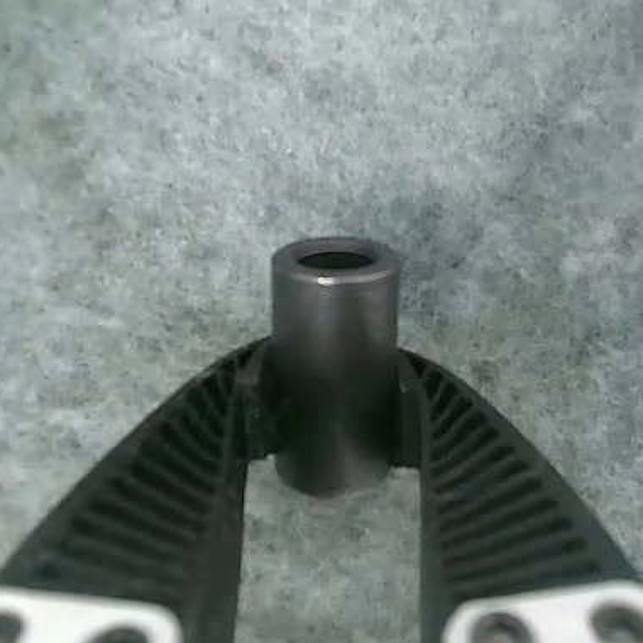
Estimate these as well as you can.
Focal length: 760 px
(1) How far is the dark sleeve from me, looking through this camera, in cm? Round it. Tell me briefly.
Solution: 11 centimetres, roughly.
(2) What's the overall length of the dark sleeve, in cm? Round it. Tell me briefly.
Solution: 4 centimetres or so.
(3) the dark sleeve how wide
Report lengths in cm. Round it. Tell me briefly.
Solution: 2 centimetres
